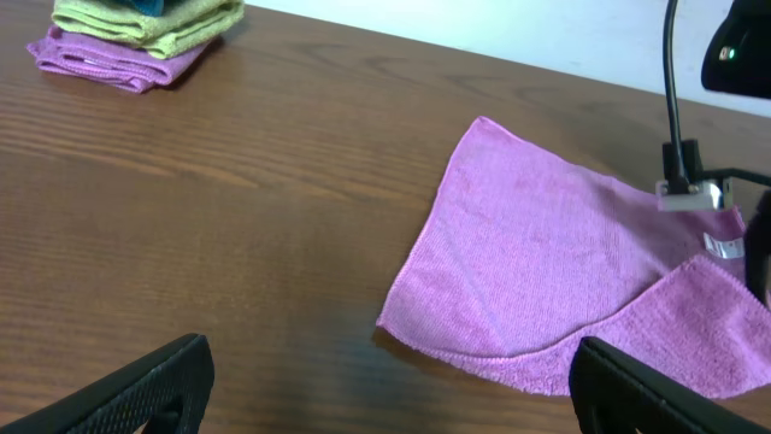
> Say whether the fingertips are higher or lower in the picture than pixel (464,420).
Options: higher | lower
higher
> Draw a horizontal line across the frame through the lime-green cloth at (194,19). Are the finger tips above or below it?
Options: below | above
below
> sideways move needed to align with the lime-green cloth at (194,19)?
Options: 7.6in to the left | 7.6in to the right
7.6in to the left
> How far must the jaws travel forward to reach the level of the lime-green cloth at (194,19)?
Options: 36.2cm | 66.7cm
36.2cm
